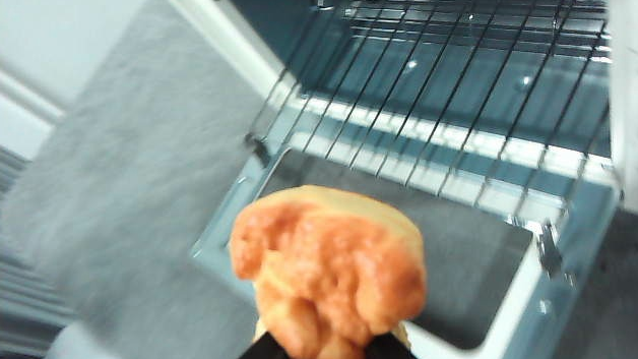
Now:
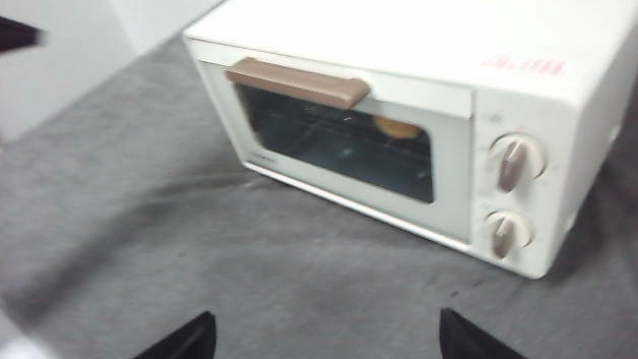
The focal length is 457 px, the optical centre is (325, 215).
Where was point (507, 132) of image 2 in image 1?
out of view
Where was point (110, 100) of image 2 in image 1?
[133, 53]
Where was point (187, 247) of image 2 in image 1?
hidden
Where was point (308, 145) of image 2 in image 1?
[357, 69]
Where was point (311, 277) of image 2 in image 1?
hidden
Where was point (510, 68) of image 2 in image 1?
out of view
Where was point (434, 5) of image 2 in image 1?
out of view
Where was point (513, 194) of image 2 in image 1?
out of view
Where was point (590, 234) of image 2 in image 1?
out of view
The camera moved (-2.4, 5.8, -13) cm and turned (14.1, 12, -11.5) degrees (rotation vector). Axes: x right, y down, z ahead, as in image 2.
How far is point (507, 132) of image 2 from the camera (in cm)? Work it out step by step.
Same point in image 1: out of view, so can't triangulate
Estimated depth ~ 29.9 cm
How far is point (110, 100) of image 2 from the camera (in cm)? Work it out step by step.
Same point in image 1: (133, 53)
Lens distortion: small
With the camera's turn undone = (133, 53) rotated by (-14.1, -12, 11.5) degrees = (55, 115)
Disparity in x = 55 - 110 = -55 px
Pixels from centre = 55 - 325 = -270 px
Depth = (focal length * move right - pixels from centre * move ahead) / disparity = (457 * (-2.4) - (-270) * (-13)) / (-55) = (-1096.8 - 3510) / (-55) = -4606.8 / (-55) = 83.8 cm
